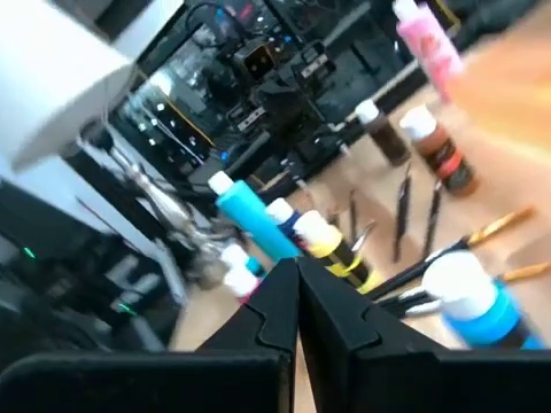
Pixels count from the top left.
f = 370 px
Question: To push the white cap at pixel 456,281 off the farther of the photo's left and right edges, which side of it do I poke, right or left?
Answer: right

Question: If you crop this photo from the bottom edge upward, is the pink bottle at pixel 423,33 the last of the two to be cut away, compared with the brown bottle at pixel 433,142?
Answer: yes

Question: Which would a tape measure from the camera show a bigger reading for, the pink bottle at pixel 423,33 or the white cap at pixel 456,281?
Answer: the pink bottle

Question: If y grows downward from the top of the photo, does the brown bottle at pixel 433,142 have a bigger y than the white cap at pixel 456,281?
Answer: no

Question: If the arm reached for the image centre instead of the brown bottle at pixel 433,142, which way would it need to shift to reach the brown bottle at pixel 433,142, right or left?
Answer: right

